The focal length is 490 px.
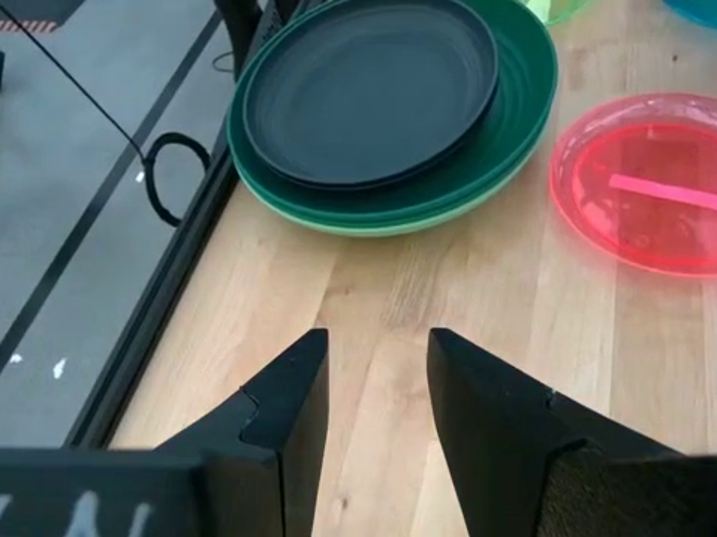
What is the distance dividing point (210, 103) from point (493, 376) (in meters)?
2.142

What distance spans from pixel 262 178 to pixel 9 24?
3.350 meters

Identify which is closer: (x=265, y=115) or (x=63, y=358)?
(x=265, y=115)

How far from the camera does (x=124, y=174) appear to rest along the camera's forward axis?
188.0 cm

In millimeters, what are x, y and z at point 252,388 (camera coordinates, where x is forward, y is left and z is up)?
(74, 17, -19)

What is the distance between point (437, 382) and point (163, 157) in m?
1.784

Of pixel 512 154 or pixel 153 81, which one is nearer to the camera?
pixel 512 154

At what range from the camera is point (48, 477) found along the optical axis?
1.31 inches

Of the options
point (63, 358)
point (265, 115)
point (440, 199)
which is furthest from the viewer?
point (63, 358)

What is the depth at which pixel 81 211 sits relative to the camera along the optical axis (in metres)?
1.817

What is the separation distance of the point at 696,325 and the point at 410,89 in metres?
0.251

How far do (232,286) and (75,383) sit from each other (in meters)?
1.338

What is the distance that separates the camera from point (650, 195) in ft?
1.155

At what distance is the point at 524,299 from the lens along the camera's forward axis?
0.331 m

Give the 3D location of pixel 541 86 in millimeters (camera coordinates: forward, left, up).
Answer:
(351, -129, 130)

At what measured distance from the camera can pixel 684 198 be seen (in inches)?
13.63

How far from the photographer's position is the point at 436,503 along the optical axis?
0.908 feet

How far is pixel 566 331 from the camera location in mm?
315

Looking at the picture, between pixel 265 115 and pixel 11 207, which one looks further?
pixel 11 207

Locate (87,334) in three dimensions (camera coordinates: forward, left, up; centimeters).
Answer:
(151.4, 87.7, -21.3)

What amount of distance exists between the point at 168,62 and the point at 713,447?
2.464m

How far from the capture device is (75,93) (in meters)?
2.241

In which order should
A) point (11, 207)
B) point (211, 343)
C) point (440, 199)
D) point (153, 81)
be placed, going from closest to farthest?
1. point (440, 199)
2. point (211, 343)
3. point (11, 207)
4. point (153, 81)
